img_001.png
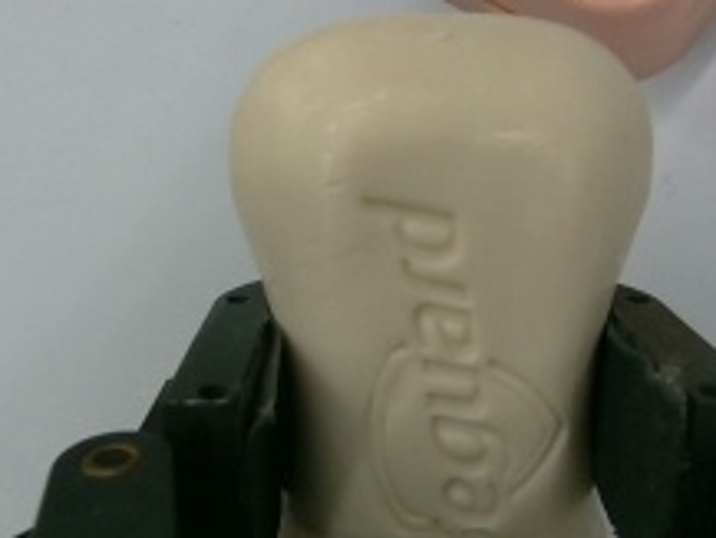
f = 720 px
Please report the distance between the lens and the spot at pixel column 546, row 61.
Approx. 7.8 cm.
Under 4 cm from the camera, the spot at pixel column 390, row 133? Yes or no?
No.
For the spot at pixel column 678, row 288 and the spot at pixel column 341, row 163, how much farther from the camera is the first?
Approx. 10.3 cm.
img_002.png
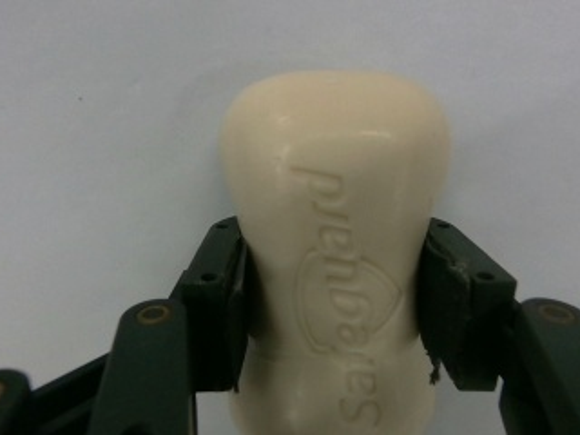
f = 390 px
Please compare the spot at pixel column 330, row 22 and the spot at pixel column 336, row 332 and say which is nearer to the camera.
The spot at pixel column 336, row 332.
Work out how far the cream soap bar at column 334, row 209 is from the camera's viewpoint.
Approx. 7.7 cm.
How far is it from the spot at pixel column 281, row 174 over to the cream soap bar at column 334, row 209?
Approx. 1.2 cm.
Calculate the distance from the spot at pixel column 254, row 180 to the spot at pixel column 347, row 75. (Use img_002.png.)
Approx. 3.0 cm.
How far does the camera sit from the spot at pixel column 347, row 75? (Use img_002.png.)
Approx. 8.3 cm.
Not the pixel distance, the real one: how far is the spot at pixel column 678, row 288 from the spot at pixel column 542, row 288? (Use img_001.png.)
Approx. 11.7 cm.
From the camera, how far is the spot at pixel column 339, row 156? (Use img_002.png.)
Approx. 7.4 cm.
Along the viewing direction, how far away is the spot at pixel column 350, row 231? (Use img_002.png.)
Approx. 7.8 cm.
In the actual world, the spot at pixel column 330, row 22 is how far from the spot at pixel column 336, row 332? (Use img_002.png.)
Approx. 7.9 cm.
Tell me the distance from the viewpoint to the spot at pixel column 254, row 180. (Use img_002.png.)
Approx. 7.9 cm.
